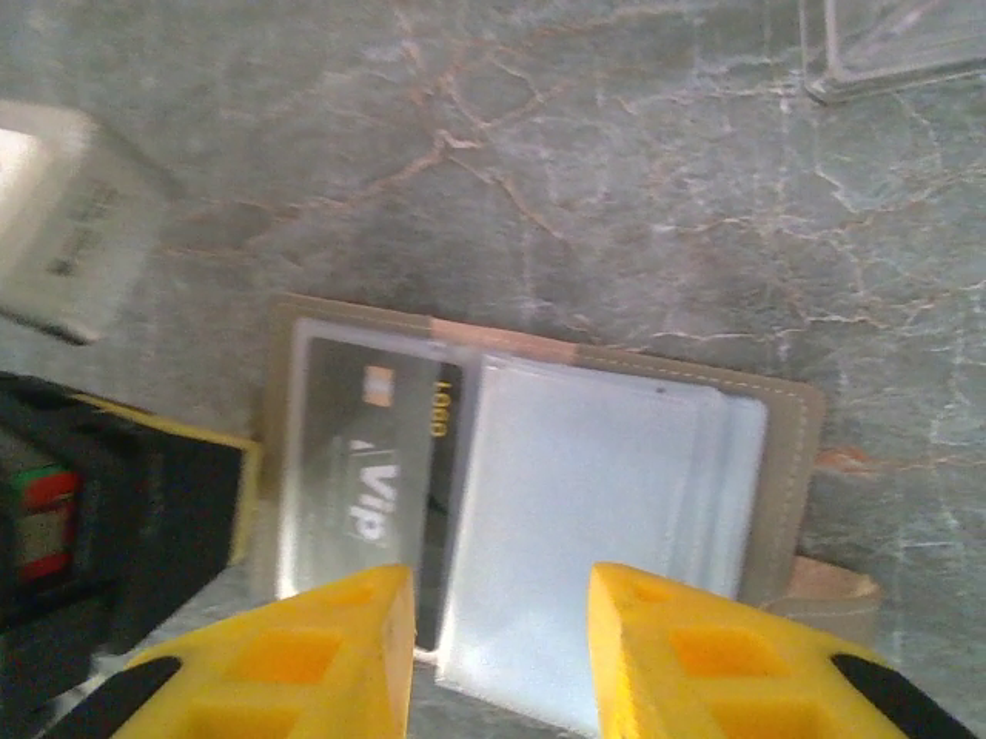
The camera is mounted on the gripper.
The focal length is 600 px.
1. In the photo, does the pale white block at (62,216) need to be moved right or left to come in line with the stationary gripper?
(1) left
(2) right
(2) right
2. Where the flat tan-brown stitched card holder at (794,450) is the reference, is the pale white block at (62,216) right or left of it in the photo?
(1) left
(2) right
(1) left
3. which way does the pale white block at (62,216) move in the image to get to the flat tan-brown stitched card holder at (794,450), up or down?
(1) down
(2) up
(1) down
